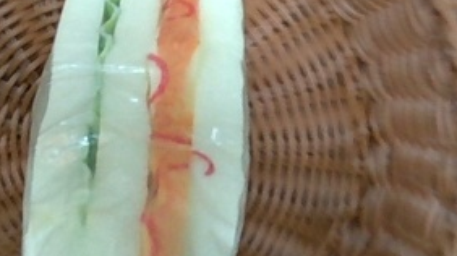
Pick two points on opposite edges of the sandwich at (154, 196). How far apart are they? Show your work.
True size ≈ 5.0 cm
Opposite edges: (25, 196), (245, 196)
Apparent size = 245 - 25 = 220 px
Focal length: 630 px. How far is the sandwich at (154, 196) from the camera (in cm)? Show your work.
Depth = focal length * true size / apparent size = 630 * 5.0 / 220 = 14.3 cm
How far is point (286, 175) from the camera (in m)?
0.263
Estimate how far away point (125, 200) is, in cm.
14.0
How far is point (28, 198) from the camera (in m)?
0.142
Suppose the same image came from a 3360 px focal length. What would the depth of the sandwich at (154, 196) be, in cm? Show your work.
Depth = focal length * true size / apparent size = 3360 * 5.0 / 220 = 76.4 cm
